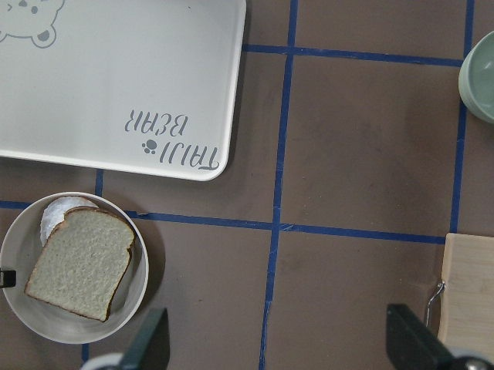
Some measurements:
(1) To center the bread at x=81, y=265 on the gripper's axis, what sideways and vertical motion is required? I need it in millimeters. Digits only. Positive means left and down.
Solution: (231, 75)
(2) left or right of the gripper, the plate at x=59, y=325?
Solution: left
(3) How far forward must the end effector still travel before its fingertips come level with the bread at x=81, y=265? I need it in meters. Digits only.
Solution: 0.300
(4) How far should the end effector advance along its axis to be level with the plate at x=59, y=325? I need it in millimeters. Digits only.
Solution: 306
